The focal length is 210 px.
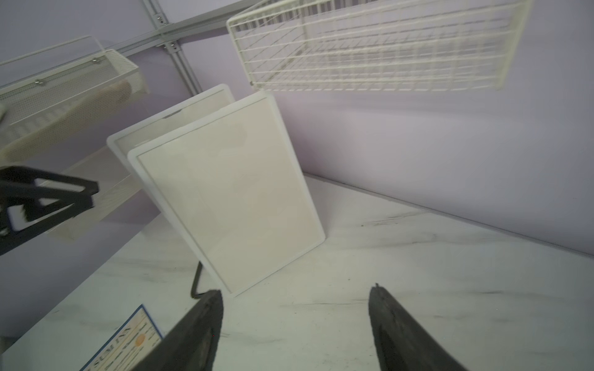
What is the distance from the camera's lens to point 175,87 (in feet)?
2.179

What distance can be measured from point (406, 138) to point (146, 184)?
0.450 m

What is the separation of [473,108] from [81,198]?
52.4cm

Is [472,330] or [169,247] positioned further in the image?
[169,247]

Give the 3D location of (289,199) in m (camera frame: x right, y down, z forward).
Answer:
(-0.007, 0.032, 0.396)

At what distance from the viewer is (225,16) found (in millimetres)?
439

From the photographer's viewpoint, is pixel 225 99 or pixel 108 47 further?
pixel 108 47

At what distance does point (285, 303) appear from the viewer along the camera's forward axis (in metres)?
0.387

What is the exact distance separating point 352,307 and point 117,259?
0.628 meters

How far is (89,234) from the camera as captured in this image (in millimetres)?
572

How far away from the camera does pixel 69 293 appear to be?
57.1 centimetres

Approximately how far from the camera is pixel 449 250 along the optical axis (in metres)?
0.379

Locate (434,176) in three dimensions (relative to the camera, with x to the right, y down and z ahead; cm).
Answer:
(27.9, -1.0, 41.2)

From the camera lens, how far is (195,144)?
0.318 meters

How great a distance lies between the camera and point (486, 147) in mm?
331

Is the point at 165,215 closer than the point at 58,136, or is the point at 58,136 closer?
the point at 165,215

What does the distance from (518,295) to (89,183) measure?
64.9 cm
